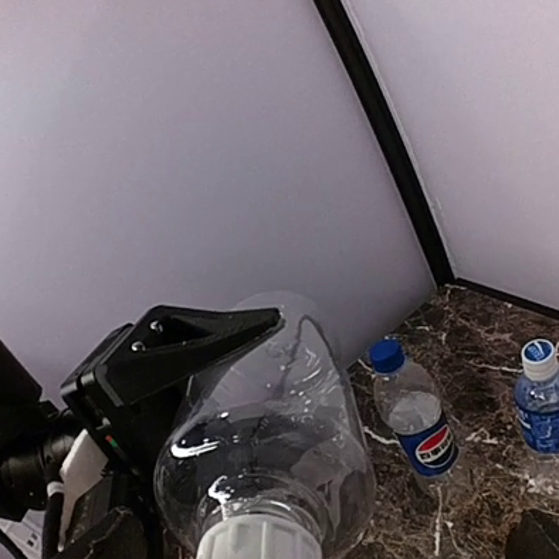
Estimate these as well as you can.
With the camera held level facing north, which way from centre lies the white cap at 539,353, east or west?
East
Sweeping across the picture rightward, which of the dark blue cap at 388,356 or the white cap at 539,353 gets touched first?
The dark blue cap
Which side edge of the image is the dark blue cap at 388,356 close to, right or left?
Right
